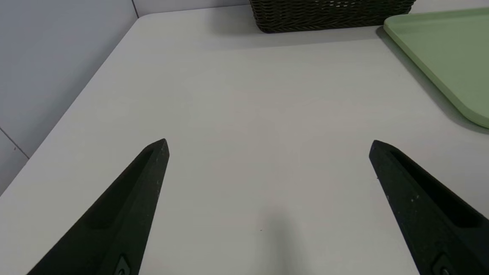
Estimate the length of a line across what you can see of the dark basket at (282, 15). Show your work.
True size ≈ 21.1 cm
Edge pixels: (254, 16), (389, 16)
Apparent size = 389 - 254 = 135 px
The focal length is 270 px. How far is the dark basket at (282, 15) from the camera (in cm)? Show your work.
Distance = focal length * true size / apparent size = 270 * 21.1 / 135 = 42.2 cm
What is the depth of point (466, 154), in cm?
23.0
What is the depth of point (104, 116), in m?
0.32
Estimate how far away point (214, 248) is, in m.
0.19
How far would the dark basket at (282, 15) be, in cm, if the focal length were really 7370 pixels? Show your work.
Distance = focal length * true size / apparent size = 7370 * 21.1 / 135 = 1151.9 cm
